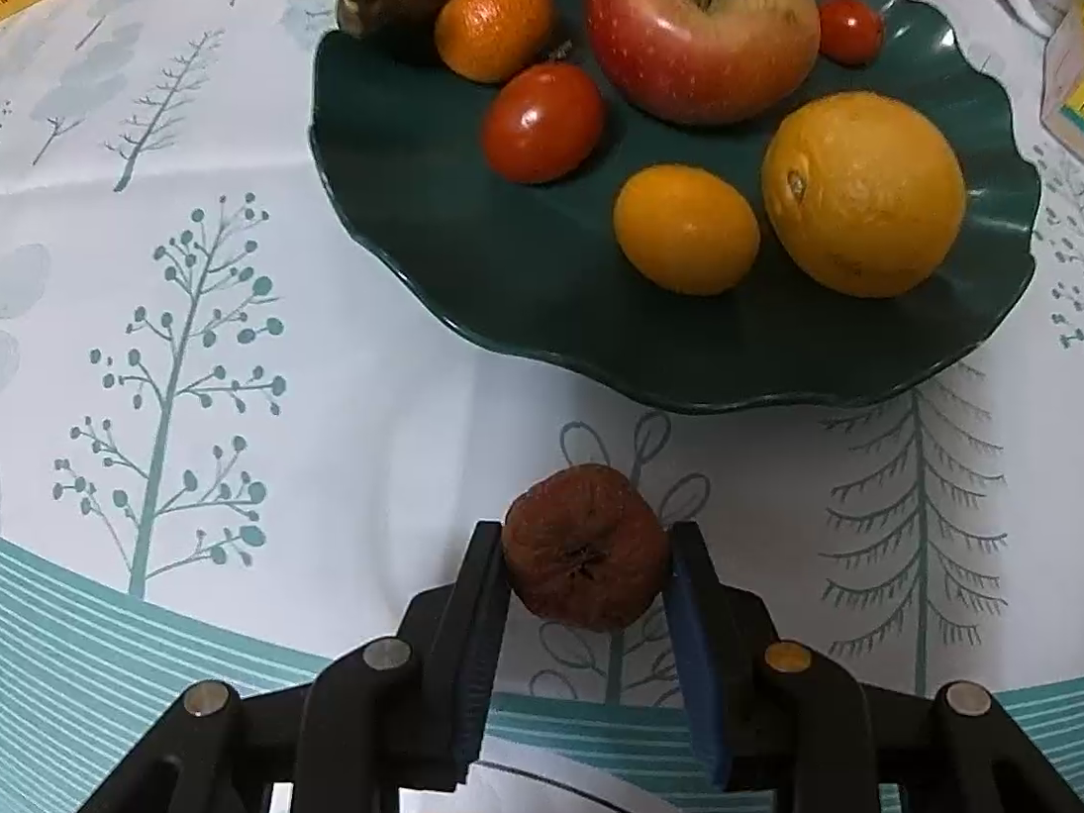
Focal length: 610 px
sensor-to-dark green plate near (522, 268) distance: 0.148 metres
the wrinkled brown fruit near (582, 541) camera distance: 0.108 metres
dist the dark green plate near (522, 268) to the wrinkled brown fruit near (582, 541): 0.071 metres
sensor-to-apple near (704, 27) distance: 0.130 metres
